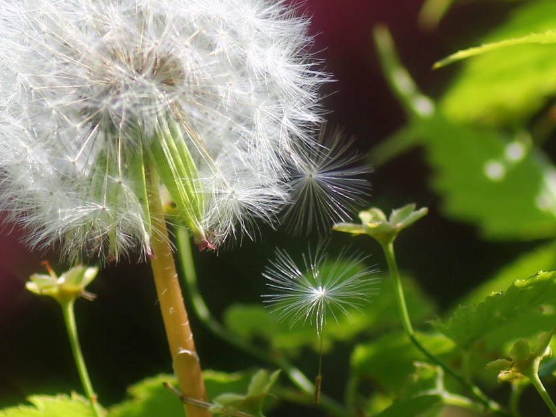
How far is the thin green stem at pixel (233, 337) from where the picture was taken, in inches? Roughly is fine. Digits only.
5
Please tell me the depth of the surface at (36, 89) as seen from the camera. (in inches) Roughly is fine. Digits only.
5
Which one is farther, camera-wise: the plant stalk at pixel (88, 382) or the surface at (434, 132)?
surface at (434, 132)
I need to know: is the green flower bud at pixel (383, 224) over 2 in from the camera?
Yes
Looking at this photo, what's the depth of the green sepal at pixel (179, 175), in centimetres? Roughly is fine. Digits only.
10
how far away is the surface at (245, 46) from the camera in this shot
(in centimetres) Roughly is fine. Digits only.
12
